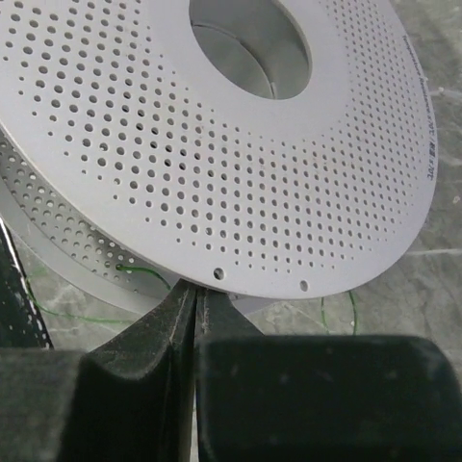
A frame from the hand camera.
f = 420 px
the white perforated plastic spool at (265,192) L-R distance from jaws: right by 21 millimeters
